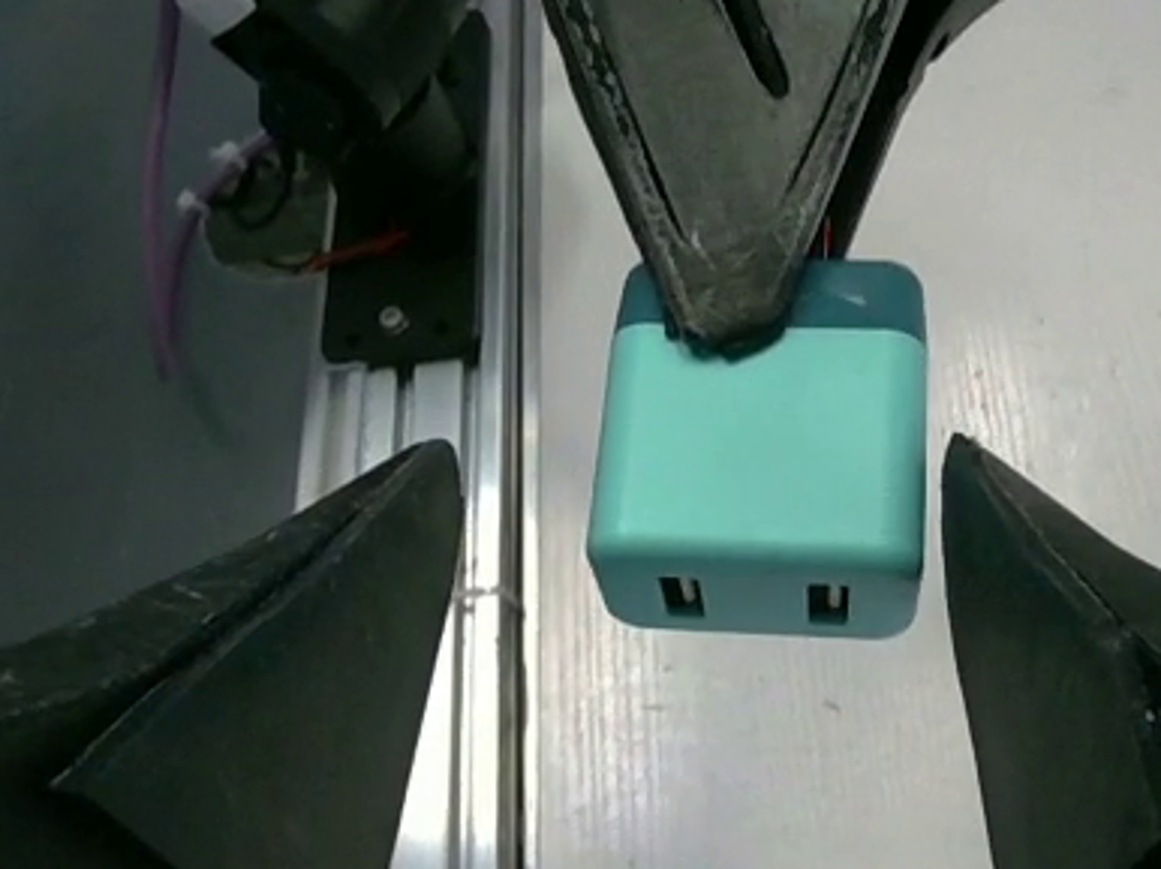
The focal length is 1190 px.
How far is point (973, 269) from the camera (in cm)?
51.1
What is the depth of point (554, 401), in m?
0.506
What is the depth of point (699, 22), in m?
0.164
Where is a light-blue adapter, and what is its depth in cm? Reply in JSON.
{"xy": [762, 476], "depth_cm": 14.0}
